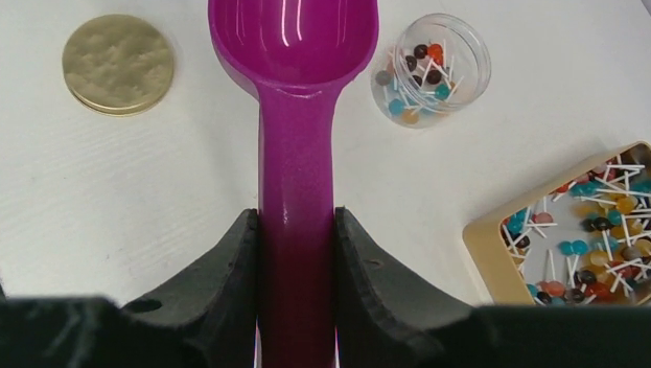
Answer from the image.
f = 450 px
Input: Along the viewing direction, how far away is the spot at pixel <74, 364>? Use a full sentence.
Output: Relative to the camera, the spot at pixel <74, 364> sits at a depth of 3.2 cm.
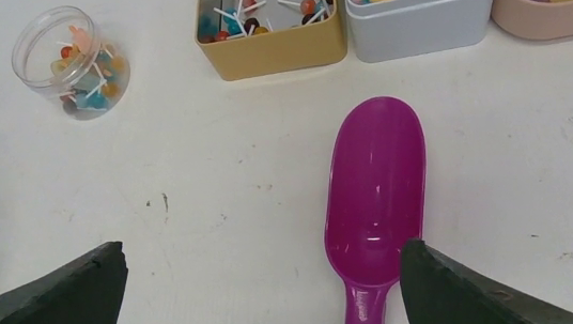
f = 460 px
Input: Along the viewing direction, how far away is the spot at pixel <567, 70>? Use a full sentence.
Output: Relative to the camera, the spot at pixel <567, 70> sits at a depth of 33.3 cm.
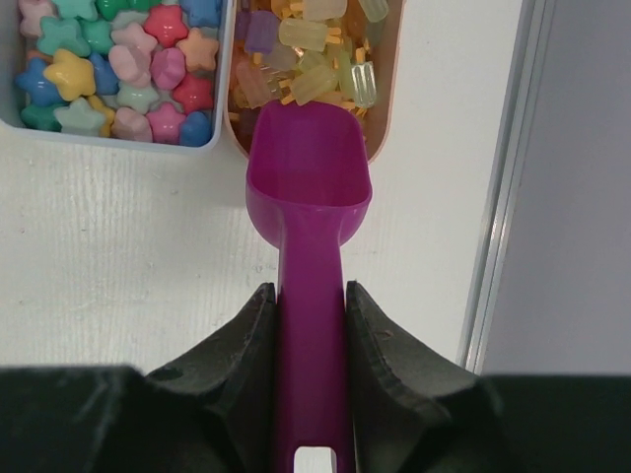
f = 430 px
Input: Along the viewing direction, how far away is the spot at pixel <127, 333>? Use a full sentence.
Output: Relative to the camera, the spot at pixel <127, 333> sits at a depth of 27.4 cm.
